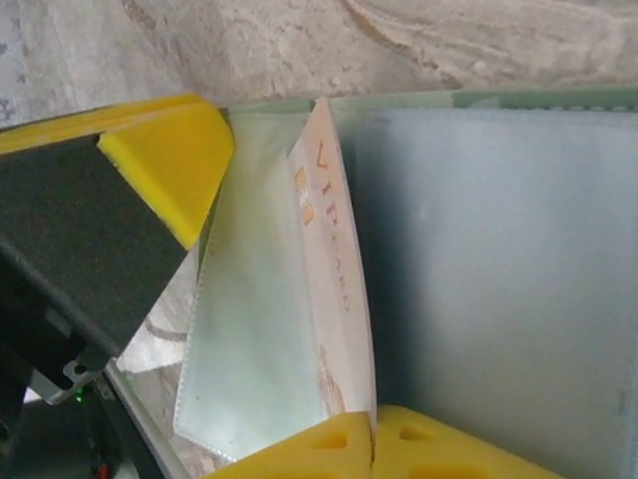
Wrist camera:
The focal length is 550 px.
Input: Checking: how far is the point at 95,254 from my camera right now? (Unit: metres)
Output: The z-distance from the camera to the point at 95,254 is 0.135 metres.
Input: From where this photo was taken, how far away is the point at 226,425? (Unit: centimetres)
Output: In this image, the depth of the point at 226,425 is roughly 16.5 centimetres.
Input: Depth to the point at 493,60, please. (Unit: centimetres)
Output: The camera is separated from the point at 493,60 by 8.5 centimetres.
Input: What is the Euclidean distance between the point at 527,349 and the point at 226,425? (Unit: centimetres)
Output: Measured in 3D, the distance from the point at 527,349 to the point at 226,425 is 11.2 centimetres.
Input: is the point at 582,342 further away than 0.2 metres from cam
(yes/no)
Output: No.
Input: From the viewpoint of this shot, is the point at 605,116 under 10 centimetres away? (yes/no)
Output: Yes.
